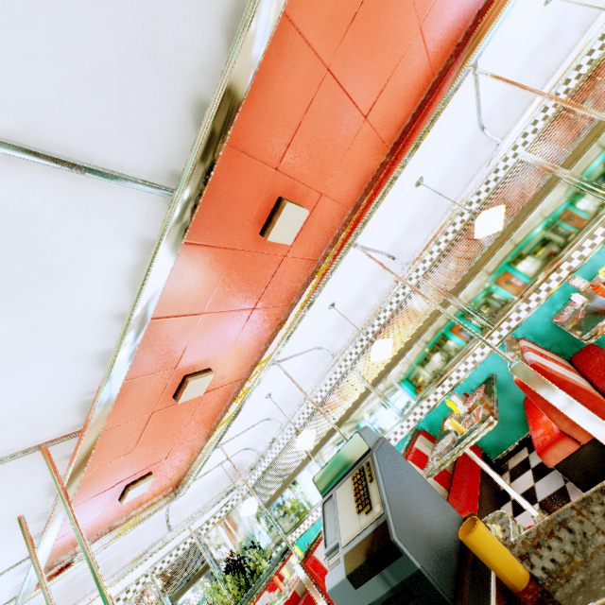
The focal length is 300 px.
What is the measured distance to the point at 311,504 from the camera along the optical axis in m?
6.11

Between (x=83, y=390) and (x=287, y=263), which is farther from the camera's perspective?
(x=287, y=263)

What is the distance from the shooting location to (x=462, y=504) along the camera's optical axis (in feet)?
10.5

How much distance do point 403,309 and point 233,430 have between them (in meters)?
3.49

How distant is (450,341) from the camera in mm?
4598

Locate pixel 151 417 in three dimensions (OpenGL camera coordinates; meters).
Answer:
(-1.57, -1.20, -3.15)

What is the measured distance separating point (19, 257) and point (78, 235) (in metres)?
0.23

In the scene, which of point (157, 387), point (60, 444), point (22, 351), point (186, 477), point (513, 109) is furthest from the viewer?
point (186, 477)

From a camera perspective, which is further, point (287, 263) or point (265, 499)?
point (265, 499)

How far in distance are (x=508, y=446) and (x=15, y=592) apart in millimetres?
6225

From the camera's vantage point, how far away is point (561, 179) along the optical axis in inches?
148

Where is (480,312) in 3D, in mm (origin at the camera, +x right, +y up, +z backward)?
(2573, -143, -4367)

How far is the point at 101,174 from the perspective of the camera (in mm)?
1272

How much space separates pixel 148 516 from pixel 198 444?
4.26ft

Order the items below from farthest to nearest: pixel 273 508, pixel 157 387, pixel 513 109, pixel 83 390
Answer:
pixel 273 508, pixel 513 109, pixel 157 387, pixel 83 390

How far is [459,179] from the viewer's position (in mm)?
4266

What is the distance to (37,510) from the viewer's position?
2604 mm

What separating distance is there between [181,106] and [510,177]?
4.36m

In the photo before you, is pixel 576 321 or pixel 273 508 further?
pixel 273 508

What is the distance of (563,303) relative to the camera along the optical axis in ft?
12.6

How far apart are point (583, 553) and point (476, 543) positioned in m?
0.22

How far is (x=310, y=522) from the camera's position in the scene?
6094 millimetres

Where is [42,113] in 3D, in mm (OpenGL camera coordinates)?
(-904, 654, -1050)
